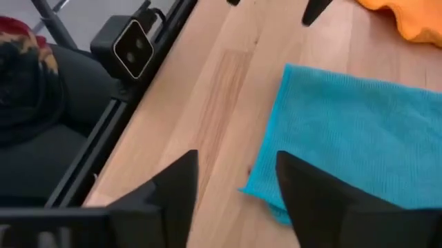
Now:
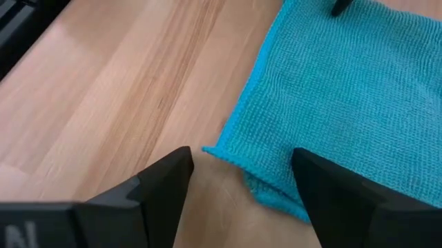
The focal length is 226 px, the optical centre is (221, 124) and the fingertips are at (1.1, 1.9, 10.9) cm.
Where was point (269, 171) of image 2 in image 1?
[281, 200]
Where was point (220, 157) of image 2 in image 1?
[247, 194]
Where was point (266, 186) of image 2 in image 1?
[282, 211]
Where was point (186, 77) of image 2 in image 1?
[221, 141]
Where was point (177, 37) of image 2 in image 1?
[214, 113]
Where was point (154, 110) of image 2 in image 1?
[203, 165]
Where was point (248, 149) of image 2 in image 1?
[267, 186]
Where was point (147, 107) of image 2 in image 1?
[199, 163]
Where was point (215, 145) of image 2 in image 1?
[244, 186]
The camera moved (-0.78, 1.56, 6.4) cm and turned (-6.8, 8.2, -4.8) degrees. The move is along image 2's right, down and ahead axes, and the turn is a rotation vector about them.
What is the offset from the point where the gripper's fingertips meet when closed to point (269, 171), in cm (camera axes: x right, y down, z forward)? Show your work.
In image 1: (281, 200)
Lens distortion: small
With the camera's turn undone = (281, 200) rotated by (6.8, -8.2, 4.8) degrees = (241, 173)
Shift in x = 241 - 269 = -28 px
Pixels from centre = 241 - 221 = 20 px
Depth = (focal length · move right - pixels from centre · move ahead) / shift = (226 · (-0.78) - 20 · 6.4) / (-28) = (-176.28 - 128) / (-28) = -304.28 / (-28) = 10.9 cm
Right of the camera = (x - centre x) · depth / focal length = (269 - 221) · 10.9 / 226 = 2.3 cm
Down from the camera = (y - centre y) · depth / focal length = (171 - 124) · 10.9 / 226 = 2.3 cm
From the fingertips = (right, down, depth) - fingertips = (2.3, 2.3, 10.9) - (1.1, 1.9, 10.9) = (1.2, 0.4, 0.0) cm
Would closing now pinch that exact spot? yes
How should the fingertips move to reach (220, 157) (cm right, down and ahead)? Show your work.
In image 1: (247, 194)
Lens distortion: small
With the camera's turn undone = (247, 194) rotated by (6.8, -8.2, 4.8) degrees = (210, 166)
Shift in x = 210 - 220 = -10 px
Pixels from centre = 210 - 221 = -11 px
Depth = (focal length · move right - pixels from centre · move ahead) / shift = (226 · (-0.78) - (-11) · 6.4) / (-10) = (-176.28 - (-70.4)) / (-10) = -105.88 / (-10) = 10.6 cm
Right of the camera = (x - centre x) · depth / focal length = (220 - 221) · 10.6 / 226 = 0.0 cm
Down from the camera = (y - centre y) · depth / focal length = (157 - 124) · 10.6 / 226 = 1.5 cm
From the fingertips = (right, down, depth) - fingertips = (0.0, 1.5, 10.6) - (1.1, 1.9, 10.9) = (-1.1, -0.4, -0.3) cm
Would closing now pinch that exact spot? yes
